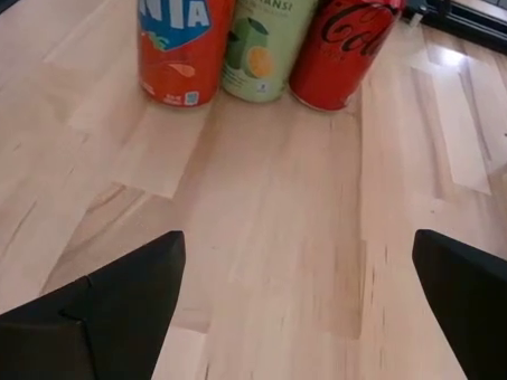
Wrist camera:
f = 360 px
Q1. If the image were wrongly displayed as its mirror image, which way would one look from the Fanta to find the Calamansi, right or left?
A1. left

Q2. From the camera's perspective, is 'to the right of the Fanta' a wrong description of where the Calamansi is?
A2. no

